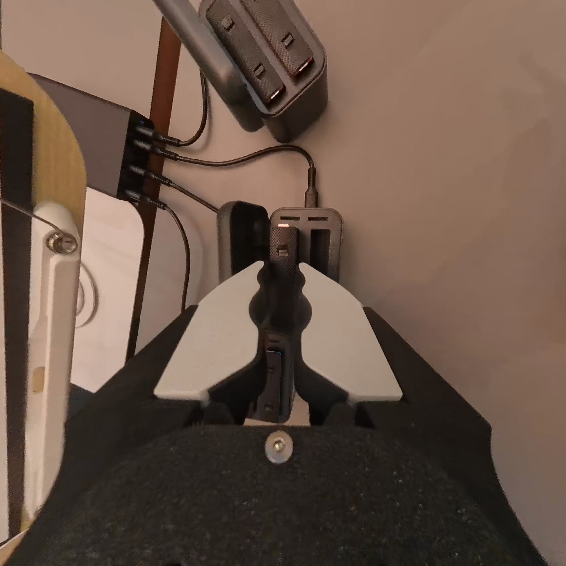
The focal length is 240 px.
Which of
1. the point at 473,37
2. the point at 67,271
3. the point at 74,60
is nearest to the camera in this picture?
the point at 67,271

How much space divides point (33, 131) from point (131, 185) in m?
0.098

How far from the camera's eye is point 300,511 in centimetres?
4.1

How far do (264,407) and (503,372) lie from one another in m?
0.193

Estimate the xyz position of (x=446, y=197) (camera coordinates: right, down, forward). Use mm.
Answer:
(120, -63, 175)

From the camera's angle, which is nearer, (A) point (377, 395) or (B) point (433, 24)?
(A) point (377, 395)

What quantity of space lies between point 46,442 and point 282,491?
0.188m

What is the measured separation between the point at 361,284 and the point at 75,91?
273 millimetres

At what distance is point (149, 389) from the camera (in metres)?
0.063

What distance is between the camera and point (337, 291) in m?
0.103

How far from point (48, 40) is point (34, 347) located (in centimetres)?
26.6

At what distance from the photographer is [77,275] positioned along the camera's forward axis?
0.127m

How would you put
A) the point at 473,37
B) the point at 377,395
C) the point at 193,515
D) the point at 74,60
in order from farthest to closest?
the point at 74,60, the point at 473,37, the point at 377,395, the point at 193,515

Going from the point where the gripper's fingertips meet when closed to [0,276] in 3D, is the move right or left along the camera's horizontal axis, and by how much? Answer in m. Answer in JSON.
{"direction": "left", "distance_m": 0.136}

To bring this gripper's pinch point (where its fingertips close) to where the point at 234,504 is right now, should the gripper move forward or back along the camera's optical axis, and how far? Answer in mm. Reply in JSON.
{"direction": "back", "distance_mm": 102}

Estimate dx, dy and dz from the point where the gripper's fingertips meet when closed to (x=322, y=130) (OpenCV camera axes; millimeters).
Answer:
(31, -107, 38)

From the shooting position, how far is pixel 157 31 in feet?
0.621

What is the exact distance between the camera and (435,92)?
6.41 inches

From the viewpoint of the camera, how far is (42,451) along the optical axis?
0.146 meters

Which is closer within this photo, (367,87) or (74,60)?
(367,87)

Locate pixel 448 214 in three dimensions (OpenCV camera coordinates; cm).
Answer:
(12.3, -5.1, 17.6)

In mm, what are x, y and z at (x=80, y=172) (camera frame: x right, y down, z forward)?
(-110, -60, 129)

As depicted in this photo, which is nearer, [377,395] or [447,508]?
[447,508]

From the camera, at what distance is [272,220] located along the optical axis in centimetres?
15.3

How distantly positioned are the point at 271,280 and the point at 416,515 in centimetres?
12.1

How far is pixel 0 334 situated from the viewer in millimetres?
123

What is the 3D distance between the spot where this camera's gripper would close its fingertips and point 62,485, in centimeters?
11.7
